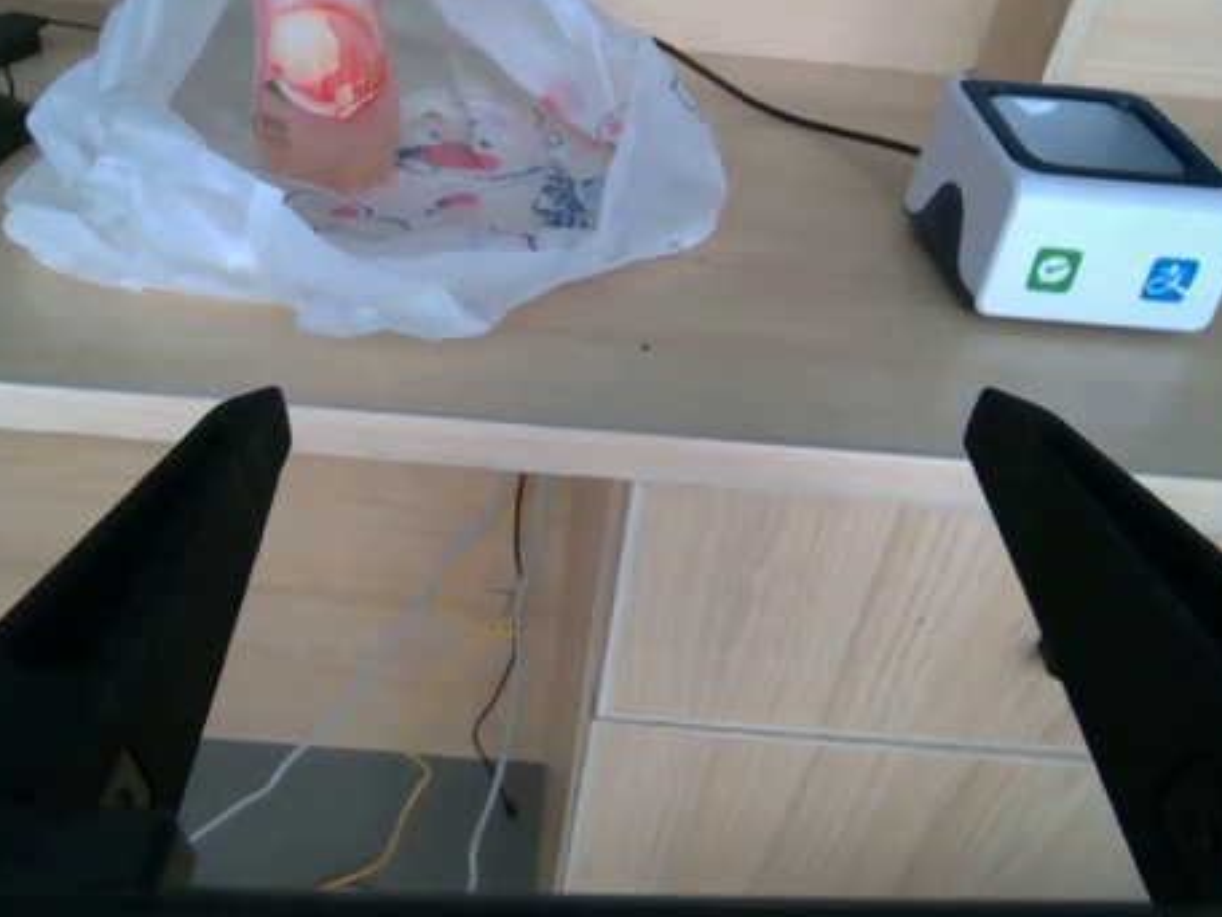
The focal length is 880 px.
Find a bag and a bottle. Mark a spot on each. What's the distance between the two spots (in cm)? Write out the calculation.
Bag: pixel (556, 183), depth ≈ 39.2 cm
Bottle: pixel (322, 73), depth ≈ 38.0 cm
Offset across the image ≈ 11.1 cm
Depth offset = 39.2 - 38.0 = 1.2 cm
Total distance = √(offset across the image² + depth offset²) = √(11.1² + 1.2²) = 11.2 cm
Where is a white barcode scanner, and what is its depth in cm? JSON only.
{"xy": [1081, 218], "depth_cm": 32.8}
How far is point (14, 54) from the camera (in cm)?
52.8
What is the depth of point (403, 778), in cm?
112.4
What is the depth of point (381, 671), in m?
1.067
